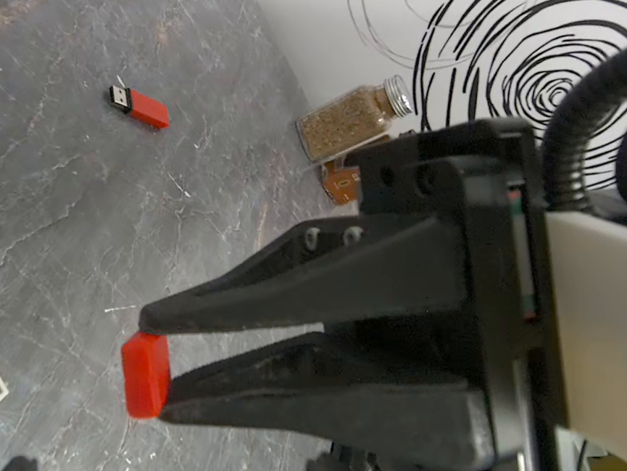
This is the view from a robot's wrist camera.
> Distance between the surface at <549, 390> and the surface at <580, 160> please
Around 5.5 centimeters.
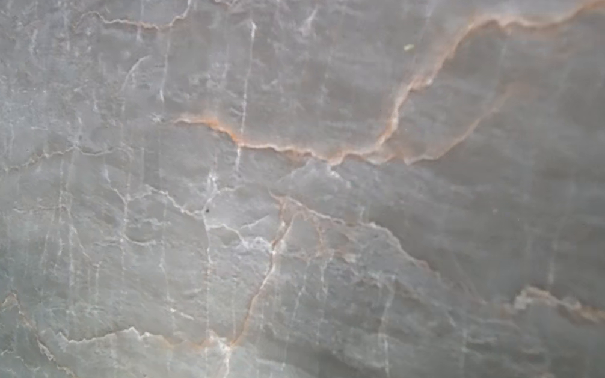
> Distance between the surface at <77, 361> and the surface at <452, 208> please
Around 16.3 centimeters.
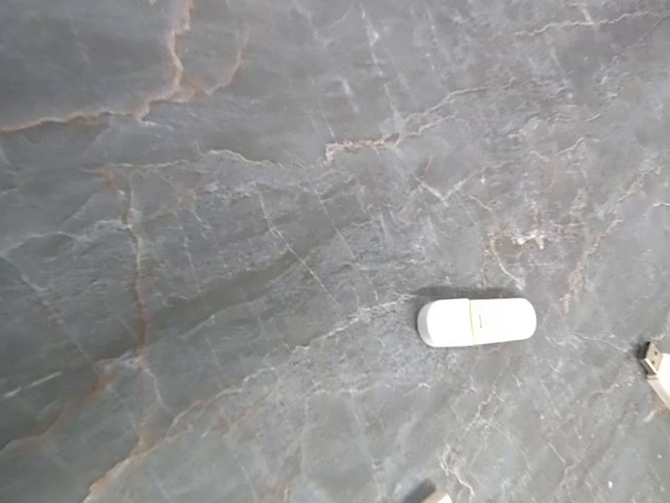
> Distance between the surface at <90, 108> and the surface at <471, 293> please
Around 14.1 centimeters.
